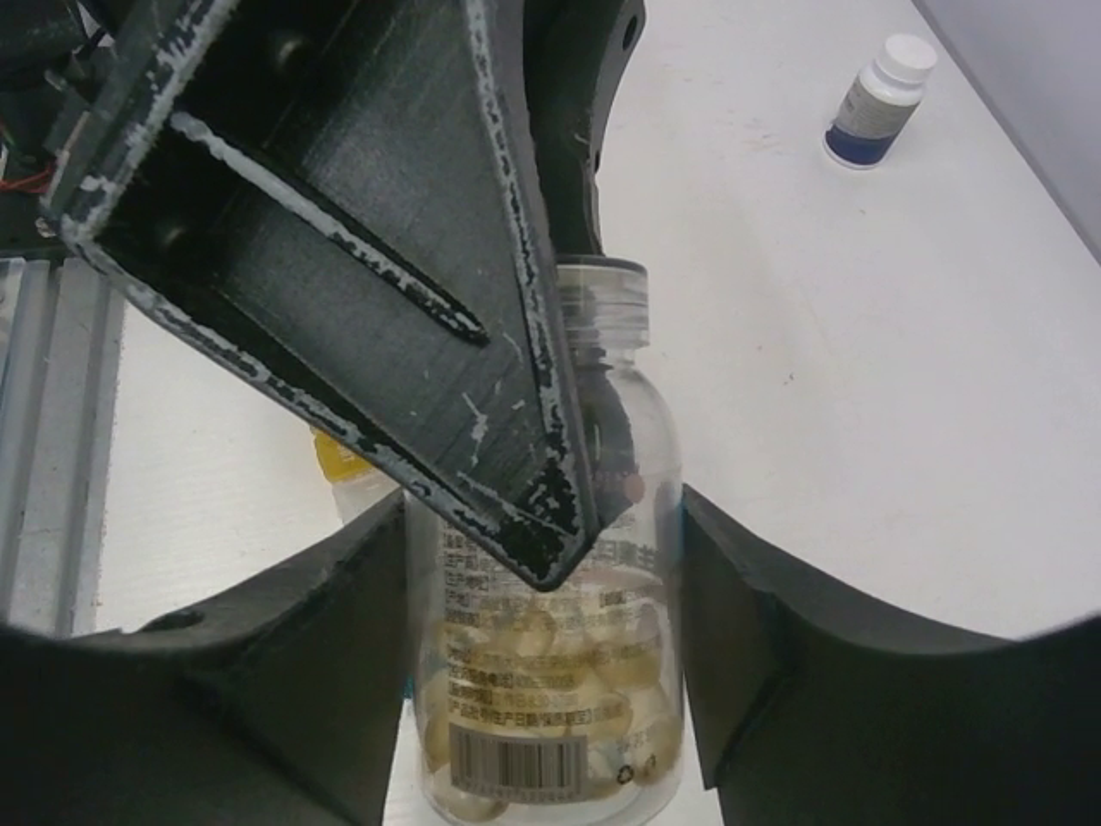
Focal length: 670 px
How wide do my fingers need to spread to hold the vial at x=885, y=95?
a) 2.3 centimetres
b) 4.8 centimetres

b)

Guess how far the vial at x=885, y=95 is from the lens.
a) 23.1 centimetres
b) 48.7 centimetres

b)

